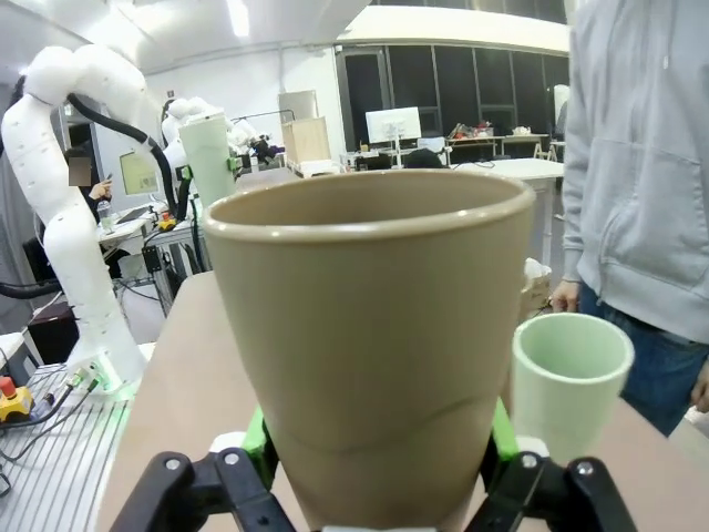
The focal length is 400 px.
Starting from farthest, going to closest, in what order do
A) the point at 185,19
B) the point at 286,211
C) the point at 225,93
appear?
the point at 225,93
the point at 185,19
the point at 286,211

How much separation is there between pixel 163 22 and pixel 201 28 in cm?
65.3

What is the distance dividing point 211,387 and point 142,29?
4425mm

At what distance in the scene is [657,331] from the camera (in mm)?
511

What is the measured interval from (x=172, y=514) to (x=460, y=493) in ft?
0.24

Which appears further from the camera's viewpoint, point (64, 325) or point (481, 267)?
point (64, 325)

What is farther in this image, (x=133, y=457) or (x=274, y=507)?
(x=133, y=457)

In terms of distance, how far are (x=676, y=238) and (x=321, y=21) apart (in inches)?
212.49

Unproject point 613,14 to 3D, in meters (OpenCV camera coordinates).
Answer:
(0.414, -0.421, 0.441)

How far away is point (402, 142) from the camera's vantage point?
18.284 ft

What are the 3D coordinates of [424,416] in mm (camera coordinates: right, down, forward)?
(13, 26, 71)

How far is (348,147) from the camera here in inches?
247.35

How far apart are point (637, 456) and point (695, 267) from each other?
0.32 metres

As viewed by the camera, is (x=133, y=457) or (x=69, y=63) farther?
(x=69, y=63)

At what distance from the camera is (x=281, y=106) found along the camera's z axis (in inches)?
224.72

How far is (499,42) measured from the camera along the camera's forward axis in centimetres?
567.3

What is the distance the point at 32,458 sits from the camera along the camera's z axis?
1.761 feet

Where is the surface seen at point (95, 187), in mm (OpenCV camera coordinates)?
(-1890, -648, 2418)

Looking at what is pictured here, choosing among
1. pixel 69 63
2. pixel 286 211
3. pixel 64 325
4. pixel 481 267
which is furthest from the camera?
pixel 64 325

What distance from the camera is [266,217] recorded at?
105mm

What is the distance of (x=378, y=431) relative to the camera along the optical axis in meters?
0.07

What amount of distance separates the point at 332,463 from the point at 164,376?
56.9 centimetres

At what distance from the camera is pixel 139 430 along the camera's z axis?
44.0cm
